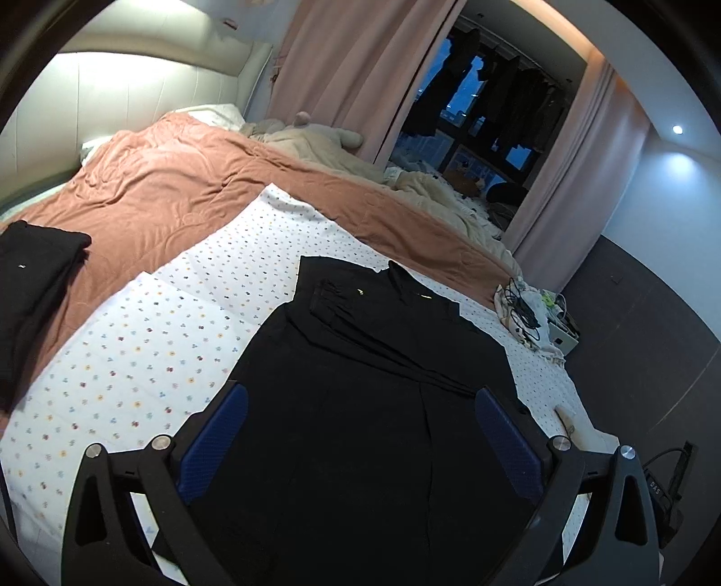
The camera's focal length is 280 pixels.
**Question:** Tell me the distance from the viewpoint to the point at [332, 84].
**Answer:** 114.3cm.

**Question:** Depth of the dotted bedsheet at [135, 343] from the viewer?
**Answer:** 25.7cm.

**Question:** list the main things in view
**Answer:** bed, headboard, blanket, patterned sheet, black clothes, curtains, window, cables, gripper fingers

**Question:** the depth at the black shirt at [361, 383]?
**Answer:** 38.7cm.

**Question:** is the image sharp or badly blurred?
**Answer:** mostly sharp

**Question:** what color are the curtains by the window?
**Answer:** pale pink

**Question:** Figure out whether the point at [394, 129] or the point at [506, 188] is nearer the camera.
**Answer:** The point at [394, 129].

